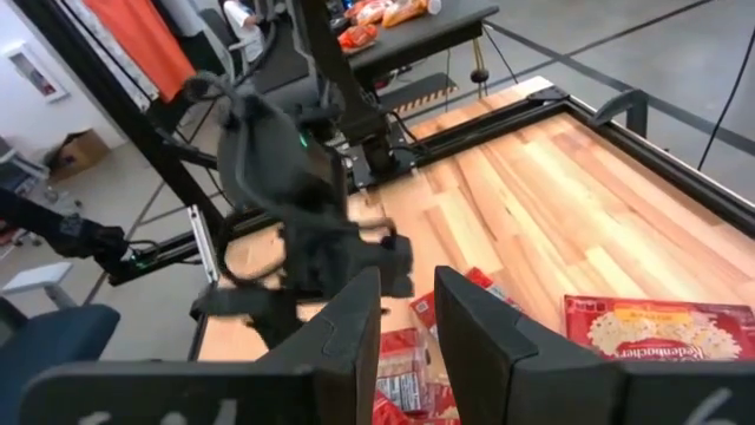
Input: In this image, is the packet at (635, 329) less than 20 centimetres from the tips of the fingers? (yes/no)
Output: No.
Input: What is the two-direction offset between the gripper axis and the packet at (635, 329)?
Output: 25.1 centimetres to the right, 18.6 centimetres down.
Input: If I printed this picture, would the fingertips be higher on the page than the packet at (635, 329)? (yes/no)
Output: Yes.
